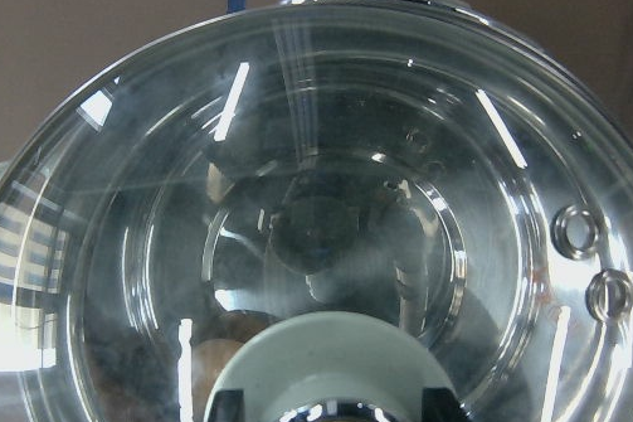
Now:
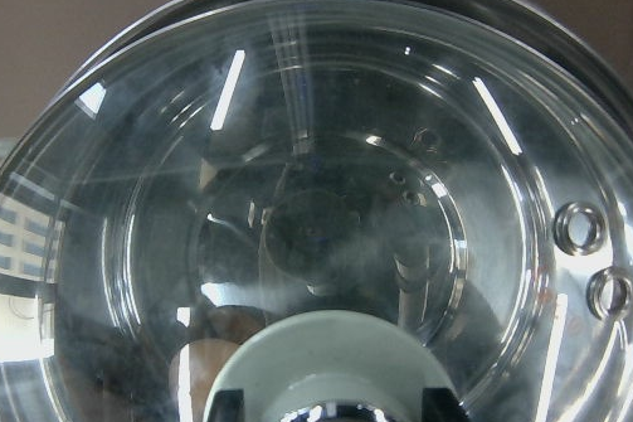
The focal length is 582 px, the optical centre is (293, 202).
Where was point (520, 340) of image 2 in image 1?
[517, 344]
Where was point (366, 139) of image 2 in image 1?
[371, 156]
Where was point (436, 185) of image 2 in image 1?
[436, 200]
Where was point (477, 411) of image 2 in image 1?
[477, 412]
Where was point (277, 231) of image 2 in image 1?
[286, 243]
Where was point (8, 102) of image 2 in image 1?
[32, 120]
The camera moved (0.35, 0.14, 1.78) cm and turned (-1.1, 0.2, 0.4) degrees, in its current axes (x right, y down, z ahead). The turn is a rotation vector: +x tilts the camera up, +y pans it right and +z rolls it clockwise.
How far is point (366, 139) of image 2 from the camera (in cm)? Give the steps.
In image 1: (371, 156)
Lens distortion: small
With the camera's turn undone = (371, 156) rotated by (1.1, -0.2, -0.4) degrees = (369, 144)
Shift in y = 144 - 139 = 5 px, too small to triangulate
Depth by eye ≈ 26.4 cm
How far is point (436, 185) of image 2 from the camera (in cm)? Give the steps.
In image 1: (436, 200)
Lens distortion: small
With the camera's turn undone = (436, 200) rotated by (1.1, -0.2, -0.4) degrees = (434, 188)
Shift in y = 188 - 185 = 3 px, too small to triangulate
Depth by eye ≈ 26.4 cm
